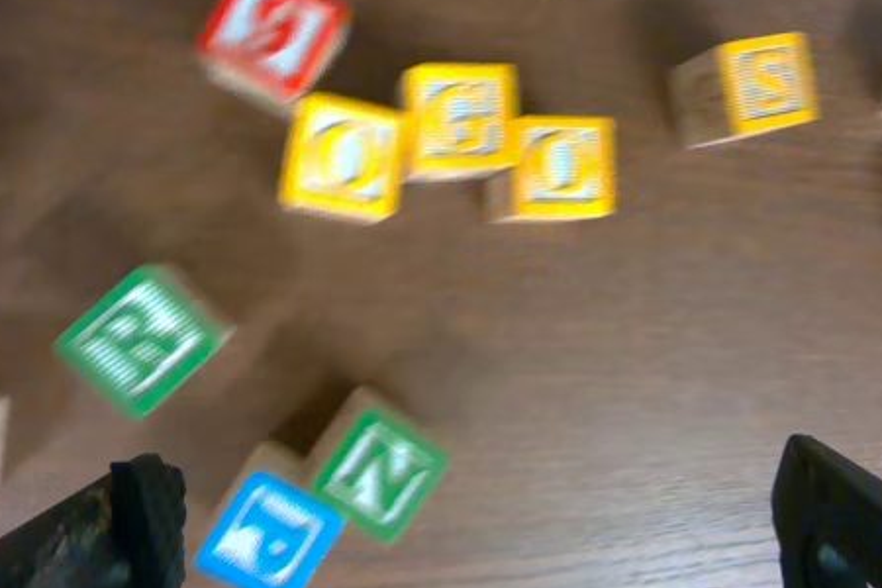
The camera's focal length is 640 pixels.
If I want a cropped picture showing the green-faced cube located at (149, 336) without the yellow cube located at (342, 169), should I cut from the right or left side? Right.
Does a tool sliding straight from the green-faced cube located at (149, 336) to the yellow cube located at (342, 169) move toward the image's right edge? Yes.
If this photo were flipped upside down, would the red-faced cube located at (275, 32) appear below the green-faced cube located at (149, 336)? Yes.
